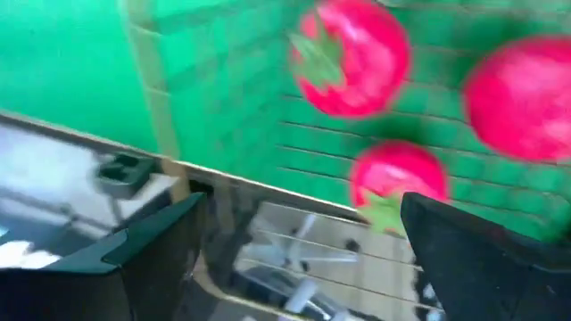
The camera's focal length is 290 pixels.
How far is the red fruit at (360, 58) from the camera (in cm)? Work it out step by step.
Real size ≈ 7.0 cm
Opposite edges: (293, 58), (409, 58)
Apparent size = 409 − 293 = 116 px
Distance = focal length × real size / apparent size = 290 × 7.0 / 116 = 17.5 cm
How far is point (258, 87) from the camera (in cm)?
25.6
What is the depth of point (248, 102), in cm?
26.8
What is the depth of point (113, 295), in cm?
5.7
